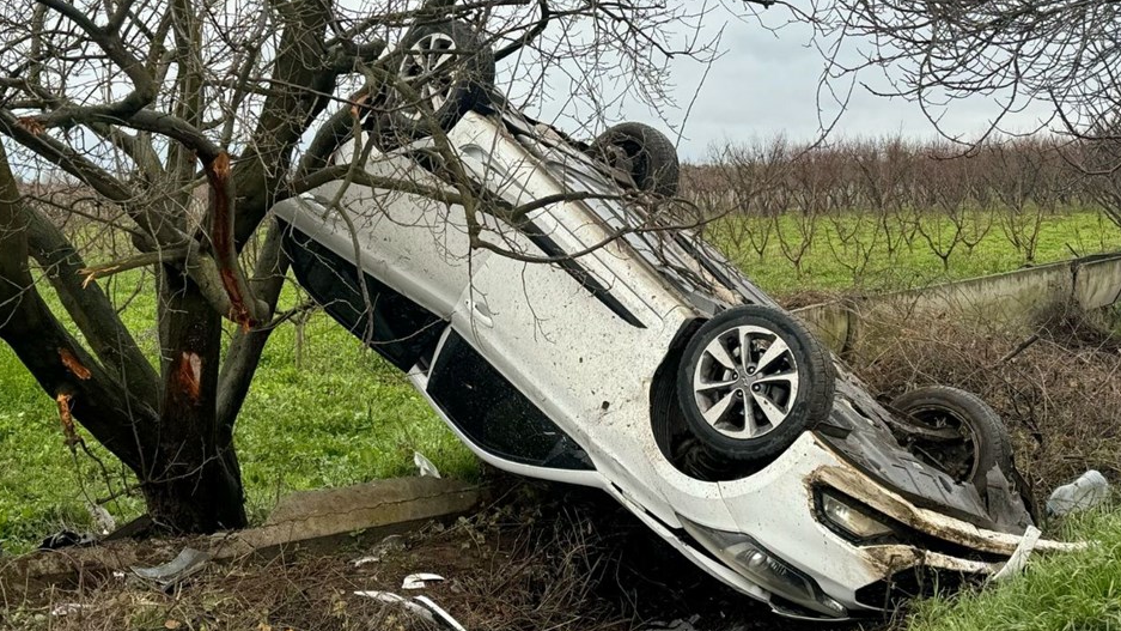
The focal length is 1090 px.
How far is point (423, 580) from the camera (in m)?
4.859
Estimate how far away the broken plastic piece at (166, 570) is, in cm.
469.9
